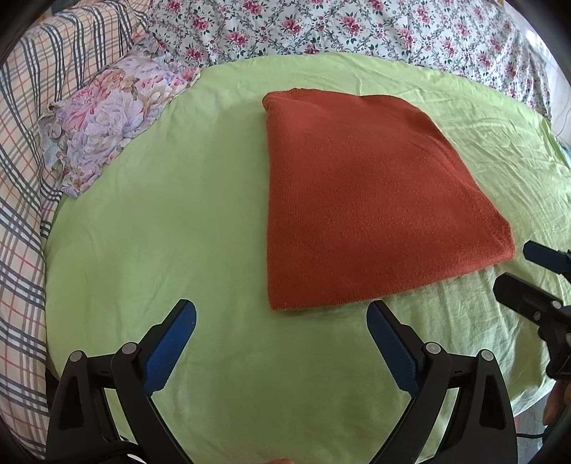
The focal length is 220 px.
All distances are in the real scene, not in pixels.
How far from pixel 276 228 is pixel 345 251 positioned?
0.051 m

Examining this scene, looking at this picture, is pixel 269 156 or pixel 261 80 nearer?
pixel 269 156

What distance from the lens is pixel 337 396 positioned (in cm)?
11.4

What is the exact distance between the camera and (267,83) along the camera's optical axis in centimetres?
36.0

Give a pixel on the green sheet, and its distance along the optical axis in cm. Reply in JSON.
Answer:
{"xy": [160, 221], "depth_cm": 21.5}

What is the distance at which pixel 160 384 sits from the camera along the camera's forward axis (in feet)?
0.207

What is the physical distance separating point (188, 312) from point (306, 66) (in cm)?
50.3

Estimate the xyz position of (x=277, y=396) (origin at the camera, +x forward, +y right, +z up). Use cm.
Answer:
(11.9, -0.3, -10.5)

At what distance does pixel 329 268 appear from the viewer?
0.462ft

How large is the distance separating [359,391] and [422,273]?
91mm

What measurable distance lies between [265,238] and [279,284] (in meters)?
0.054

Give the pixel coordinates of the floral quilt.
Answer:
(357, 28)

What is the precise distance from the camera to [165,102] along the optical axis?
0.391 m

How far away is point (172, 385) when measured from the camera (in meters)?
0.126

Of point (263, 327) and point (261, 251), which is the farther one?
point (261, 251)

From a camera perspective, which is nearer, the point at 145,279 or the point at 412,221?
the point at 412,221

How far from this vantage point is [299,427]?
10.6cm

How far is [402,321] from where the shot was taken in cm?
13.5

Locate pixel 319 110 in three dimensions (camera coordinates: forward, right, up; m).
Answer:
(0.240, 0.048, 0.162)
